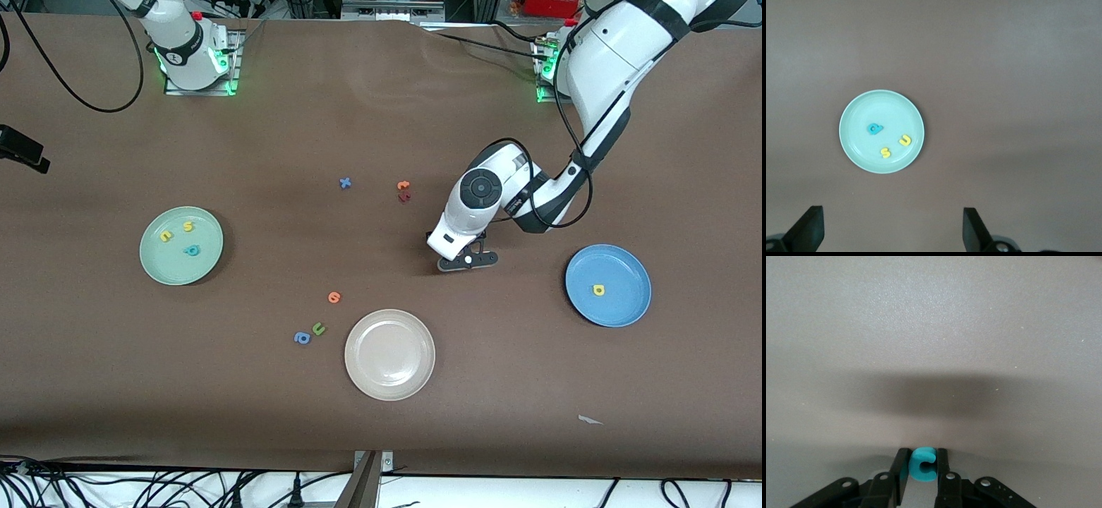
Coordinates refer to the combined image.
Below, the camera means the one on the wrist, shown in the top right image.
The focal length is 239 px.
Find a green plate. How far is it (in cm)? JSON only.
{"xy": [854, 152], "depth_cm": 57.9}
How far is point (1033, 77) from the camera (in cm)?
55.2
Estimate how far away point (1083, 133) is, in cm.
57.4
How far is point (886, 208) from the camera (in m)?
0.618
